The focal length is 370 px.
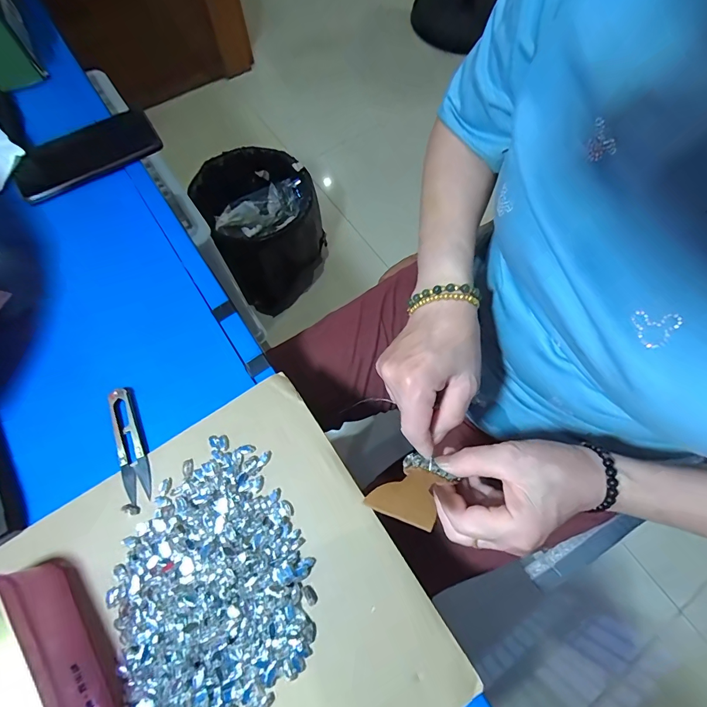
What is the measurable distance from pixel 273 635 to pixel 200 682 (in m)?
0.055

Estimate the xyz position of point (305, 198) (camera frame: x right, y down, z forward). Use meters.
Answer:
(-0.118, -0.378, 0.907)

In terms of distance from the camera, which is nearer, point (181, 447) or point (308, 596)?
point (308, 596)

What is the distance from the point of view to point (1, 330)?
390 millimetres

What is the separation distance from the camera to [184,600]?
27.1cm

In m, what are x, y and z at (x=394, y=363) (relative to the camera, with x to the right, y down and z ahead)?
(0.029, 0.007, 0.267)

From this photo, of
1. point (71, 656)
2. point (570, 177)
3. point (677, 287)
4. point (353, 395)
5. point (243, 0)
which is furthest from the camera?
point (243, 0)

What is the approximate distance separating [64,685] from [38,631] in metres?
0.039

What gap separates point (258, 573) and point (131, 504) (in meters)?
0.124

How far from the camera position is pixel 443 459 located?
11.16 inches

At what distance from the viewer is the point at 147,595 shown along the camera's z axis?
0.279 m

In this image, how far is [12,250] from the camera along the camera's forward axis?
1.357ft

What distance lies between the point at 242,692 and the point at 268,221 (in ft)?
3.046

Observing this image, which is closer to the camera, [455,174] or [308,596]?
[308,596]

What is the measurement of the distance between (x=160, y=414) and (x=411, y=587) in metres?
0.345

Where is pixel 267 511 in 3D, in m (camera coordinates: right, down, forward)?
(-0.071, 0.130, 0.305)

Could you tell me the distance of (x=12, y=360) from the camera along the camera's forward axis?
0.390m

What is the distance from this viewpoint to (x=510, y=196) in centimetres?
24.2

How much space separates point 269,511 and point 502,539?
0.584ft

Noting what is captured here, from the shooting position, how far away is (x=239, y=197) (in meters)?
0.944

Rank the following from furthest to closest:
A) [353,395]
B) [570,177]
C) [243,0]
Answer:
[243,0] → [353,395] → [570,177]

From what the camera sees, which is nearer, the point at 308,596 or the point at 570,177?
the point at 570,177

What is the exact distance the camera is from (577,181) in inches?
7.93
